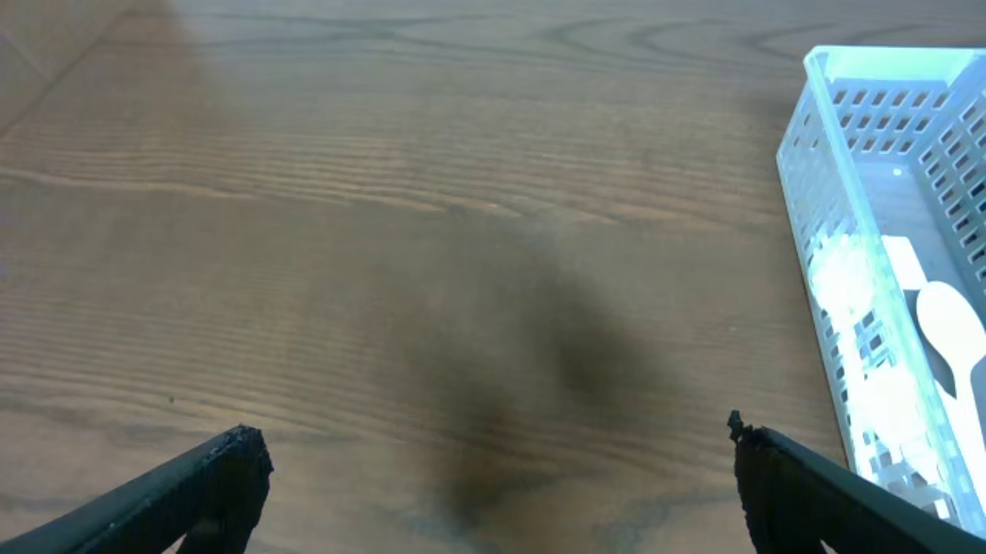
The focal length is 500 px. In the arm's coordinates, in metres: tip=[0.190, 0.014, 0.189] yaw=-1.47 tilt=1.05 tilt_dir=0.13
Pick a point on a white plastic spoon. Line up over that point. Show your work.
White plastic spoon: pixel (949, 322)
Where the gripper would land: below the image
Gap right in the image ≈ 0.283 m
Gap up in the image ≈ 0.132 m
Image right, in the arm's axes = (cos(yaw), sin(yaw)) = (cos(-1.47), sin(-1.47)) = (0.101, -0.995)
Image up, in the arm's axes = (-sin(yaw), cos(yaw)) = (0.995, 0.101)
Move = gap right × image right + gap up × image up = 0.283 × (0.101, -0.995) + 0.132 × (0.995, 0.101) = (0.160, -0.268) m
New position = tip + move = (0.190, 0.014) + (0.160, -0.268) = (0.350, -0.254) m
Length of the move = √(0.160² + (-0.268)²) = 0.312 m
Lined up already (within 0.02 m)? 0.312 ≥ 0.02, so no
